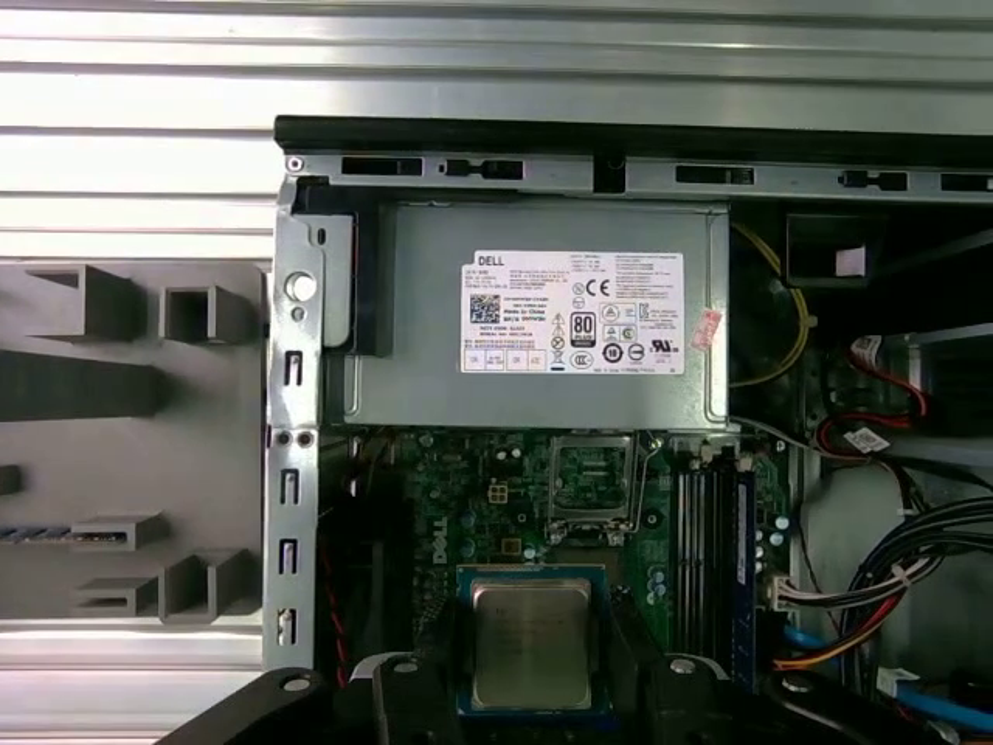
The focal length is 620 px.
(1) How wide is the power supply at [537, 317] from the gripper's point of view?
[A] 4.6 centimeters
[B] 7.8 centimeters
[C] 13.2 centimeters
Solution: [B] 7.8 centimeters
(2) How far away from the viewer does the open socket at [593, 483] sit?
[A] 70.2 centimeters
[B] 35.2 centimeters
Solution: [B] 35.2 centimeters
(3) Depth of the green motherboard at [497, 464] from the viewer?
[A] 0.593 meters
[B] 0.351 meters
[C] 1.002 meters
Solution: [B] 0.351 meters
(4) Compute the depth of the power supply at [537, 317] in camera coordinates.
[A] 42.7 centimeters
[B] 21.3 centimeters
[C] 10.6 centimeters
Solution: [B] 21.3 centimeters
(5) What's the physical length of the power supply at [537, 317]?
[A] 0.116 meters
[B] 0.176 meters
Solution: [A] 0.116 meters
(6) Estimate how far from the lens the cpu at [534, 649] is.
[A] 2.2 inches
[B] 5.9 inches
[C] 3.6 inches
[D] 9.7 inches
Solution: [B] 5.9 inches
